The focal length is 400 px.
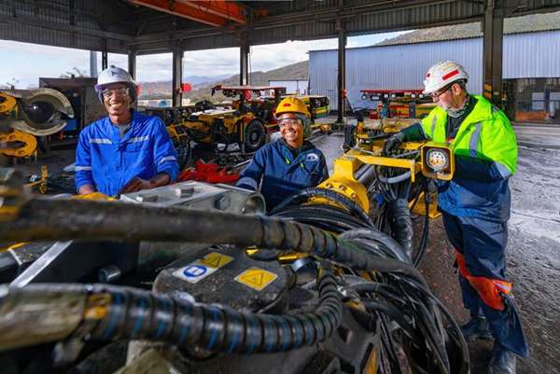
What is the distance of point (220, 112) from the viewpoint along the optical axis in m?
9.50

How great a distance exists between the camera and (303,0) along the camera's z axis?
1500 centimetres

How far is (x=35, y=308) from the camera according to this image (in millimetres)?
457

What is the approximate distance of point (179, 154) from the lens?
7719 millimetres

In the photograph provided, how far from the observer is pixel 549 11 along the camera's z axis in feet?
37.1

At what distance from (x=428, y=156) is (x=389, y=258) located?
1.07 metres

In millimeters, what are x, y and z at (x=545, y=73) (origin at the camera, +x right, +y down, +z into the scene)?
(12835, -5504, 19266)

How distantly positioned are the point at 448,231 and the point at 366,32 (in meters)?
13.5

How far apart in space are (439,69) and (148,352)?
2269 mm

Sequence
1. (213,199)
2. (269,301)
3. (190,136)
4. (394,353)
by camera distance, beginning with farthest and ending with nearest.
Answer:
1. (190,136)
2. (394,353)
3. (213,199)
4. (269,301)

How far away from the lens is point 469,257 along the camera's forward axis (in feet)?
7.29

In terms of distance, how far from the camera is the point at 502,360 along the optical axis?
2.08m

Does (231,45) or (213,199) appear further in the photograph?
(231,45)

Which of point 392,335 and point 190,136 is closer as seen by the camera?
point 392,335

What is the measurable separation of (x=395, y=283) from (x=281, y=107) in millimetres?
1572

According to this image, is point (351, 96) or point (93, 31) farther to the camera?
point (351, 96)

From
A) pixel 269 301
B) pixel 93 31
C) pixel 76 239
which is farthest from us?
pixel 93 31

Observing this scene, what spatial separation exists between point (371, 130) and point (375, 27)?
9581mm

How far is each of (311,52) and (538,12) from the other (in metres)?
14.3

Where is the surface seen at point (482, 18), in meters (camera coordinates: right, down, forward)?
(6.15, -5.14, 12.12)

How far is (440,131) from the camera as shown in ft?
8.30

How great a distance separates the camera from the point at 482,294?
86.7 inches

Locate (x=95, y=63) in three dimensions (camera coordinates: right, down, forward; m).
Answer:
(-8.49, -5.67, 18.36)
